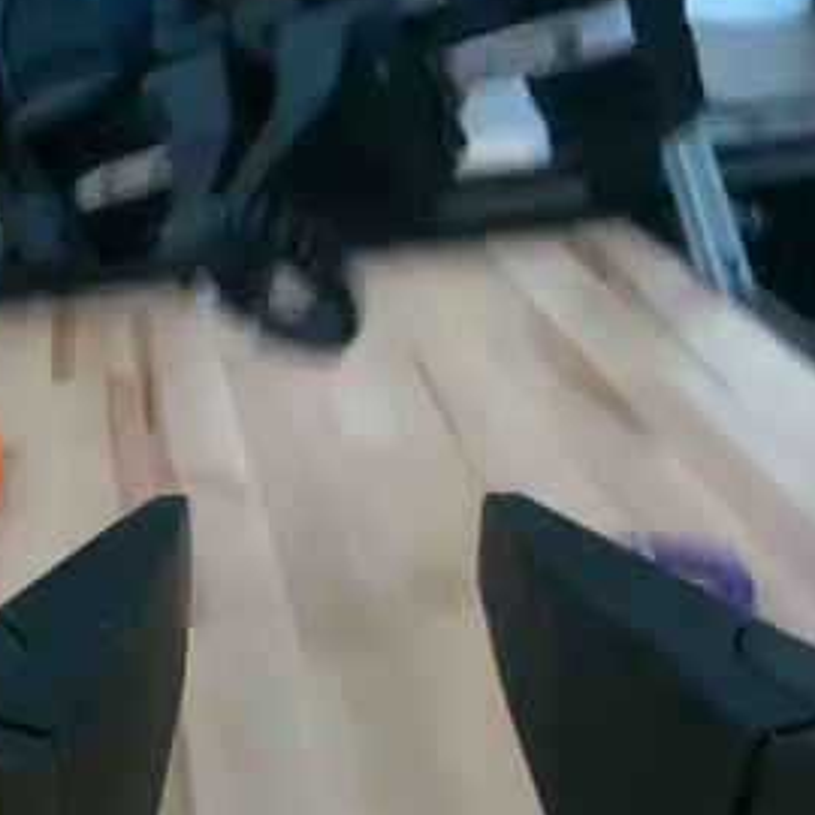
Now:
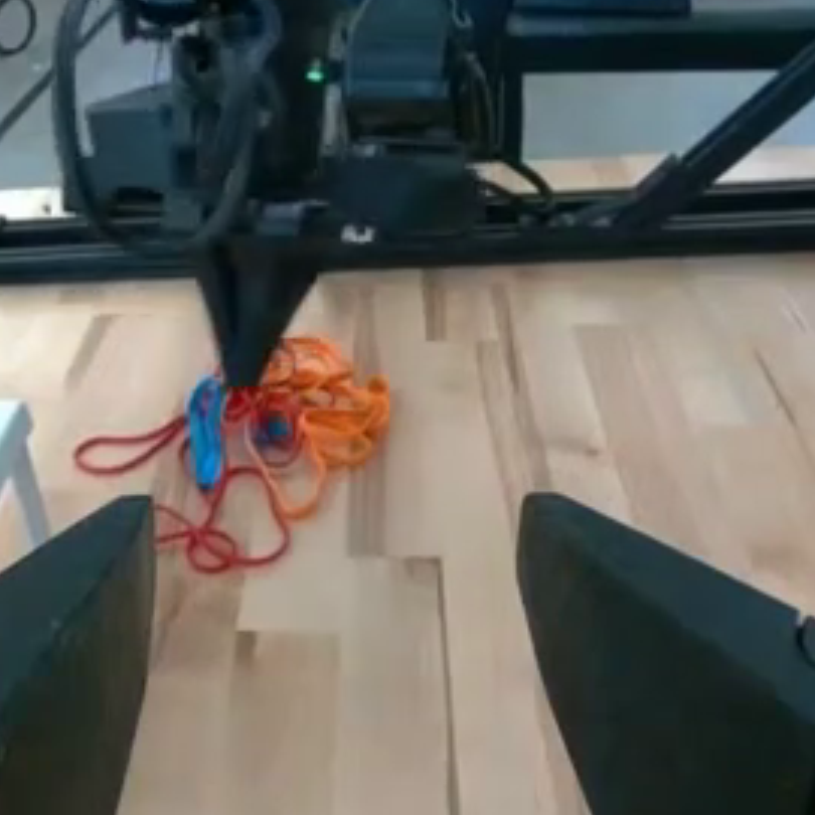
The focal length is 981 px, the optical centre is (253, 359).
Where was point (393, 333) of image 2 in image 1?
[12, 379]
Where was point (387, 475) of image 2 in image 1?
out of view
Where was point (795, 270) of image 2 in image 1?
[448, 262]
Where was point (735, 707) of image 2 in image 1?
on the gripper
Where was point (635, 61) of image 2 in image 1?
hidden
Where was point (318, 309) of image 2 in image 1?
out of view
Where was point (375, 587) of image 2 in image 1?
out of view
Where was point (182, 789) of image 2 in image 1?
out of view
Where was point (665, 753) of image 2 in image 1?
on the gripper
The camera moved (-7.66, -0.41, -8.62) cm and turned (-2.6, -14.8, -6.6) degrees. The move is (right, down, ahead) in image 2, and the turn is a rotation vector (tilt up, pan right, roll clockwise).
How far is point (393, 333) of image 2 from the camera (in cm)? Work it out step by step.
Match in image 1: (12, 379)
Lens distortion: small
With the camera's turn undone = (12, 379) rotated by (2.6, 14.8, 6.6) degrees = (271, 322)
Shift in x = 271 - 393 = -122 px
Pixels from centre = 271 - 253 = 18 px
Depth = (focal length × move right - pixels from centre × move ahead) / shift = (981 × (-7.66) - 18 × (-8.62)) / (-122) = (-7514.46 - (-155.16)) / (-122) = -7359.3 / (-122) = 60.3 cm
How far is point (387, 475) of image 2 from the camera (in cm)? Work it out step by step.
Match in image 1: out of view, so can't triangulate
Depth by eye ≈ 48.9 cm
